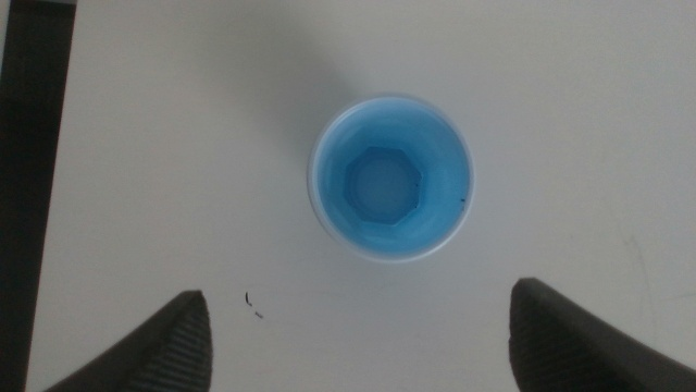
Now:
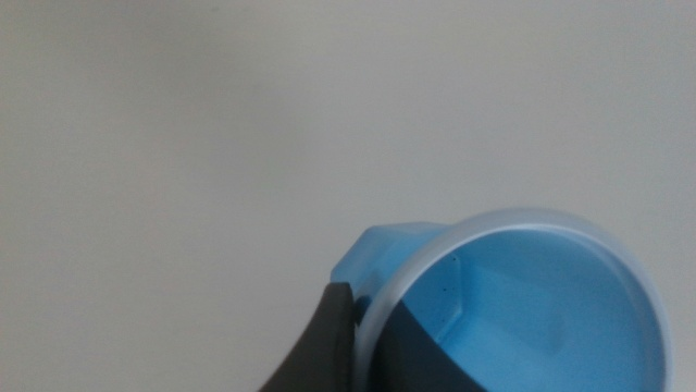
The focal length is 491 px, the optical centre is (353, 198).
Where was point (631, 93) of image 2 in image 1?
out of view
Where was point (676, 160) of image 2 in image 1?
out of view
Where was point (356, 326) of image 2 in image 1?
on the gripper
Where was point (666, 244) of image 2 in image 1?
out of view
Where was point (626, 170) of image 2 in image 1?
out of view
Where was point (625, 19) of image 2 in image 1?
out of view
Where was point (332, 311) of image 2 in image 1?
on the gripper
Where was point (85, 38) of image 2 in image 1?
out of view
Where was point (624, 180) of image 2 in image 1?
out of view
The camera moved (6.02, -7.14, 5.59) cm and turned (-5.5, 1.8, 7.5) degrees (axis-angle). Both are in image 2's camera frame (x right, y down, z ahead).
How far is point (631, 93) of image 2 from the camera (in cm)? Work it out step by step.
In image 1: out of view, so can't triangulate
Depth ≈ 22.6 cm
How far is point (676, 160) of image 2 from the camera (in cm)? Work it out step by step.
In image 1: out of view, so can't triangulate
Depth ≈ 22.7 cm
